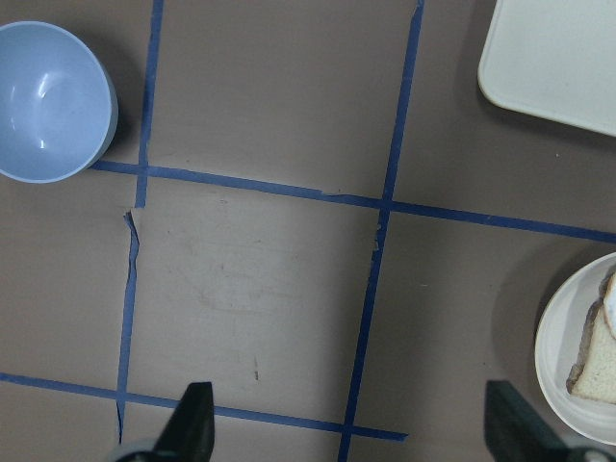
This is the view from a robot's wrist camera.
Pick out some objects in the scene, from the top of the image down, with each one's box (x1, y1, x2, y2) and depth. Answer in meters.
- white plastic tray: [478, 0, 616, 136], 0.411 m
- light blue bowl: [0, 21, 117, 183], 0.420 m
- white plate: [535, 253, 616, 445], 0.444 m
- bread slice: [566, 276, 616, 404], 0.435 m

